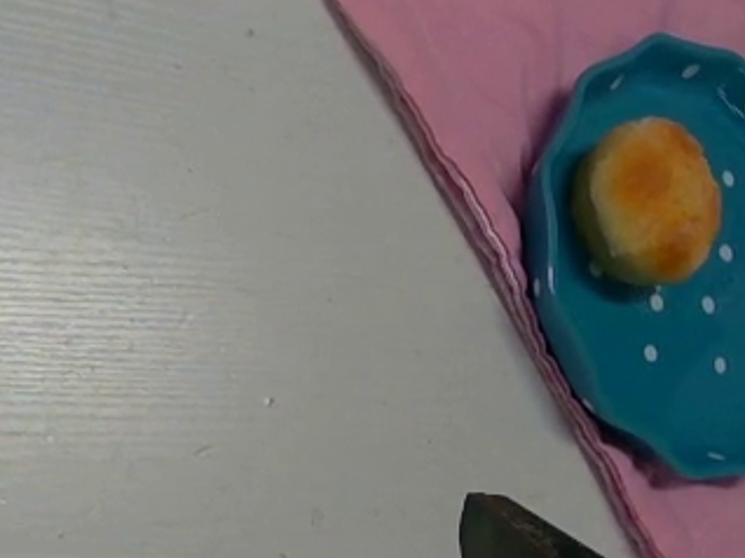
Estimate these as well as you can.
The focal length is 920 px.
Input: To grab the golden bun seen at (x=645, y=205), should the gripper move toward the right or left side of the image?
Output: right
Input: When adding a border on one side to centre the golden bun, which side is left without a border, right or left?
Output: left
